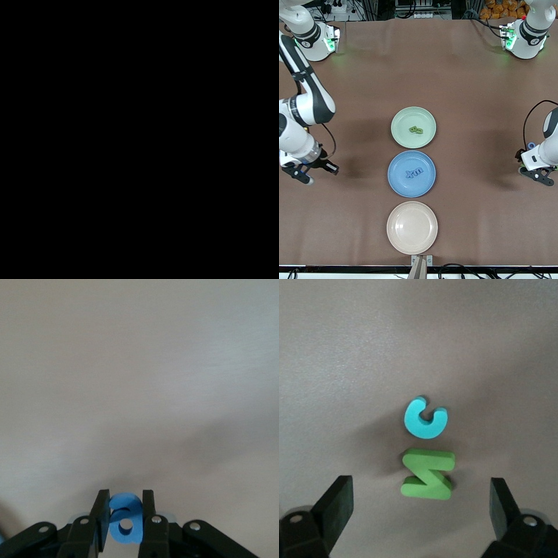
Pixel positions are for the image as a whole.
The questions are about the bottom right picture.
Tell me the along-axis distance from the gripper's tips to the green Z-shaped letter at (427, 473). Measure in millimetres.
9 millimetres
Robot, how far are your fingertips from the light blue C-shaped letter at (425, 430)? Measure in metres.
0.038 metres
